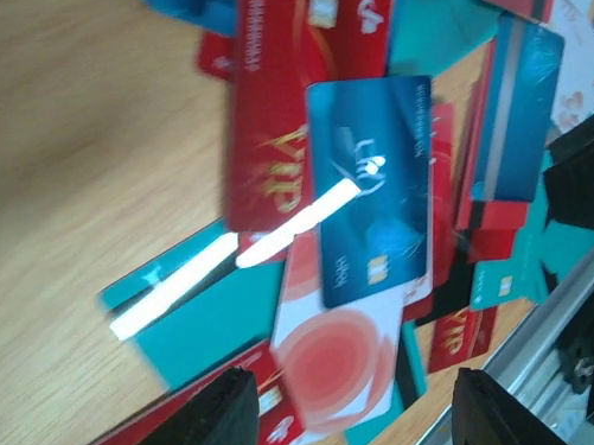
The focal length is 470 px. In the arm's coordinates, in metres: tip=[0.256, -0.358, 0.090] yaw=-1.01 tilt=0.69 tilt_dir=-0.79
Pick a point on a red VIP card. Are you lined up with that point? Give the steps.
Red VIP card: pixel (267, 102)
Going straight down, the gripper lands at: (209, 274)
Gap right in the image ≈ 0.021 m
Gap up in the image ≈ 0.054 m
Image right, in the arm's axes = (cos(yaw), sin(yaw)) = (cos(-1.01), sin(-1.01)) = (0.532, -0.847)
Image up, in the arm's axes = (-sin(yaw), cos(yaw)) = (0.847, 0.532)
Move = gap right × image right + gap up × image up = 0.021 × (0.532, -0.847) + 0.054 × (0.847, 0.532) = (0.057, 0.011) m
Goal = tip + move = (0.256, -0.358) + (0.057, 0.011) = (0.313, -0.347) m
Length of the move = √(0.057² + 0.011²) = 0.058 m
Lined up (within 0.02 m)? 0.058 ≥ 0.02, so no
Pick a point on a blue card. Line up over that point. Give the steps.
Blue card: pixel (368, 185)
Going straight down, the gripper lands at: (209, 274)
Gap right in the image ≈ 0.061 m
Gap up in the image ≈ 0.023 m
Image right, in the arm's axes = (cos(yaw), sin(yaw)) = (cos(-1.01), sin(-1.01)) = (0.532, -0.847)
Image up, in the arm's axes = (-sin(yaw), cos(yaw)) = (0.847, 0.532)
Move = gap right × image right + gap up × image up = 0.061 × (0.532, -0.847) + 0.023 × (0.847, 0.532) = (0.052, -0.039) m
Goal = tip + move = (0.256, -0.358) + (0.052, -0.039) = (0.308, -0.397) m
Length of the move = √(0.052² + (-0.039)²) = 0.065 m
Lined up already (within 0.02 m)? 0.065 ≥ 0.02, so no
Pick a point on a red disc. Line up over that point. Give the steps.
Red disc: pixel (338, 363)
Going straight down, the gripper lands at: (209, 274)
Gap right in the image ≈ 0.050 m
Gap up in the image ≈ -0.052 m
Image right, in the arm's axes = (cos(yaw), sin(yaw)) = (cos(-1.01), sin(-1.01)) = (0.532, -0.847)
Image up, in the arm's axes = (-sin(yaw), cos(yaw)) = (0.847, 0.532)
Move = gap right × image right + gap up × image up = 0.050 × (0.532, -0.847) + (-0.052) × (0.847, 0.532) = (-0.017, -0.070) m
Goal = tip + move = (0.256, -0.358) + (-0.017, -0.070) = (0.239, -0.428) m
Length of the move = √((-0.017)² + (-0.070)²) = 0.072 m
Lined up already (within 0.02 m)? 0.072 ≥ 0.02, so no
